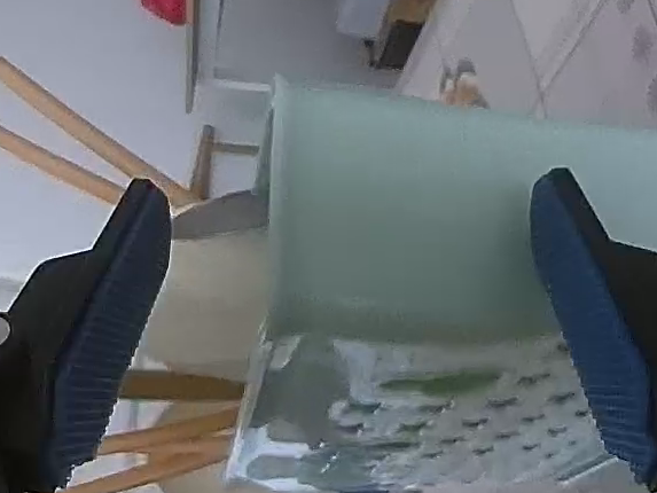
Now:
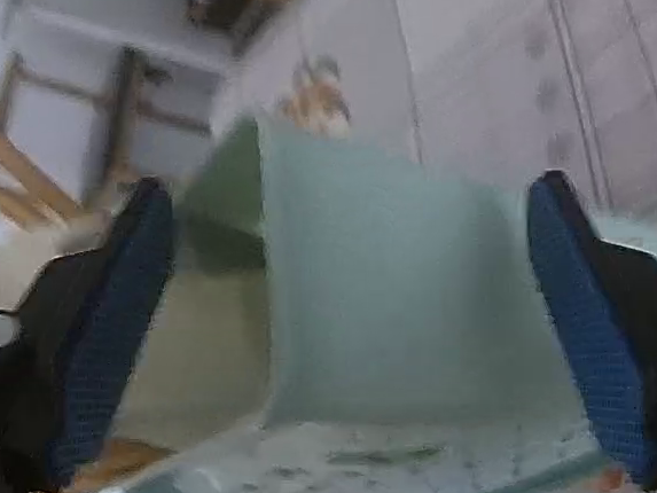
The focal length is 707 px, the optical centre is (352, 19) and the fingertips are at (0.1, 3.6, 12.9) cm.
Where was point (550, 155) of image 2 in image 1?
[652, 102]
